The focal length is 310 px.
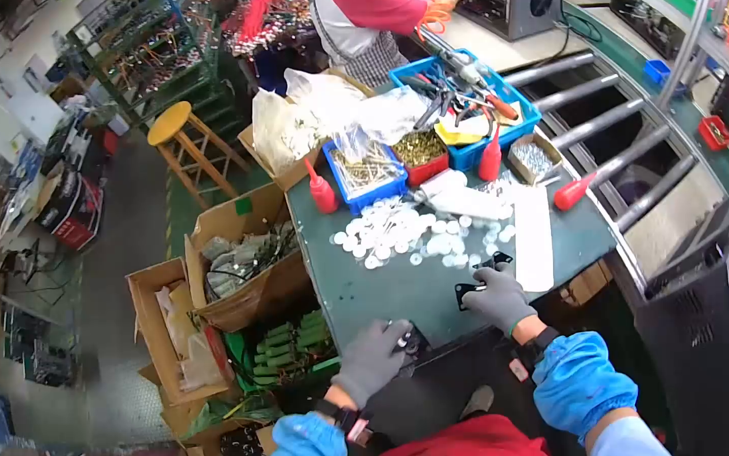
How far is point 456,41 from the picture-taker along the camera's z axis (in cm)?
107.5

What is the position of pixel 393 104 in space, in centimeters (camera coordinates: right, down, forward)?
(7.2, -31.2, 74.6)

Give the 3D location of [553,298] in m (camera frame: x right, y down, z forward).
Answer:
(0.672, 0.257, 0.943)

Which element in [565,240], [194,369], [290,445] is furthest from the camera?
[194,369]

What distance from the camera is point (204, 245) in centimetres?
101.5

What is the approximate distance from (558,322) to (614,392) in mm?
909

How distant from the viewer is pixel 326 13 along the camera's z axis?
865mm

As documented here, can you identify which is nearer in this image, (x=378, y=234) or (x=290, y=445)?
(x=290, y=445)

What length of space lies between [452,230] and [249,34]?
137.5 cm

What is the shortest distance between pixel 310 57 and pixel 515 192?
146.8 centimetres

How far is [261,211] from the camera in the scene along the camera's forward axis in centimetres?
112.2

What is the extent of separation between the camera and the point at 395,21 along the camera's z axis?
835mm

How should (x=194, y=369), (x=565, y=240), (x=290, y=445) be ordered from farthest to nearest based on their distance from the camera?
(x=194, y=369), (x=565, y=240), (x=290, y=445)

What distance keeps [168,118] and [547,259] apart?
5.433 feet

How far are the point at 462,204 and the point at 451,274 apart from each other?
0.532 feet

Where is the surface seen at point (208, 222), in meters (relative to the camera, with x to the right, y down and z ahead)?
(-0.536, -0.017, 0.979)

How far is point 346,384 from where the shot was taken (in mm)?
403

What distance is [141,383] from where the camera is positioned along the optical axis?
131.4 cm

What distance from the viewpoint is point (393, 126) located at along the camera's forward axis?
71.1 cm

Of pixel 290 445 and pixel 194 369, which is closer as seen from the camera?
pixel 290 445

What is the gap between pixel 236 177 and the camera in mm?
1803

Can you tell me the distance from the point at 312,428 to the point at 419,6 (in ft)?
3.731
